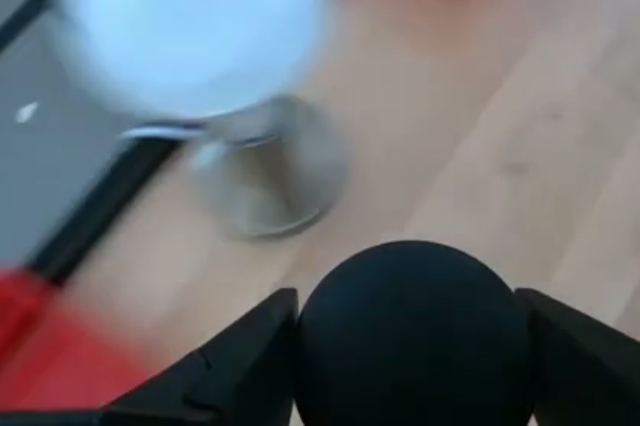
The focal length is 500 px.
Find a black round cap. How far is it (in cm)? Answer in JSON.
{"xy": [414, 367], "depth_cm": 8.7}
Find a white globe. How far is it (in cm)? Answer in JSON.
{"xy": [190, 17], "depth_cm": 16.2}
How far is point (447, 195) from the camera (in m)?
0.323
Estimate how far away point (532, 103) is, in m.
0.340
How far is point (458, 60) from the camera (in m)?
0.351
